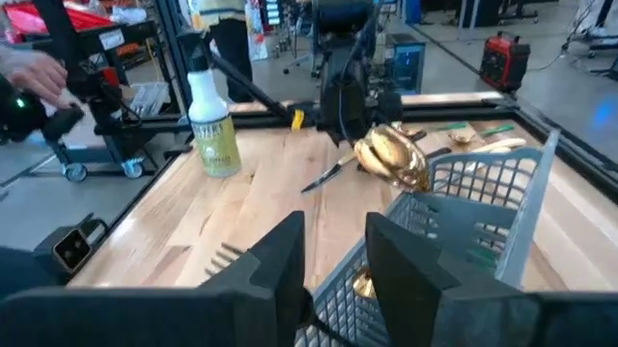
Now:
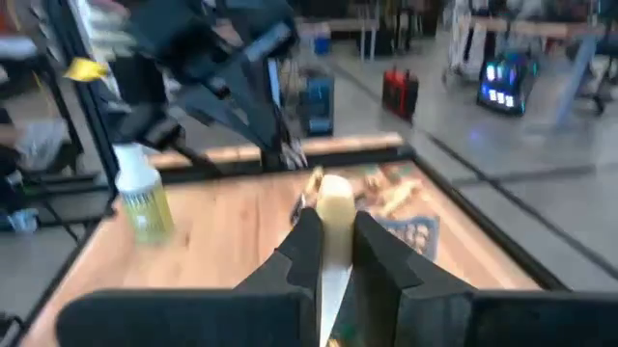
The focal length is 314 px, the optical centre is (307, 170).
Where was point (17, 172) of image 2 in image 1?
[119, 109]
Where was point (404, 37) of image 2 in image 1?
[515, 1]
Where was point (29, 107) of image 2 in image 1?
[143, 75]
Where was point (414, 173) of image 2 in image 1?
[515, 132]
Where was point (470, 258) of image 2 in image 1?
[589, 229]
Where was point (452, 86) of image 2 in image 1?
[575, 54]
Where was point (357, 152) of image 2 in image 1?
[445, 106]
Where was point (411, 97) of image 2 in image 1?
[519, 66]
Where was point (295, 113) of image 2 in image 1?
[379, 83]
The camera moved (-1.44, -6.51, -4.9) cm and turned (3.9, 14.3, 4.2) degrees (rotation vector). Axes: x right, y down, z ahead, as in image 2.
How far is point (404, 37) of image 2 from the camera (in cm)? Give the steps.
Match in image 1: (515, 1)
Lens distortion: small
Corrected for the turn = (515, 1) rotated by (-3.9, -14.3, -4.2) degrees = (402, 35)
Shift in x = 402 − 404 = -2 px, too small to triangulate
Depth ≈ 518.3 cm
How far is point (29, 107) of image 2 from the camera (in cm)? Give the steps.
Match in image 1: (143, 75)
Lens distortion: small
Corrected for the turn = (143, 75) rotated by (-3.9, -14.3, -4.2) degrees = (23, 100)
Shift in y = 100 − 107 = -7 px, too small to triangulate
Depth ≈ 290.6 cm
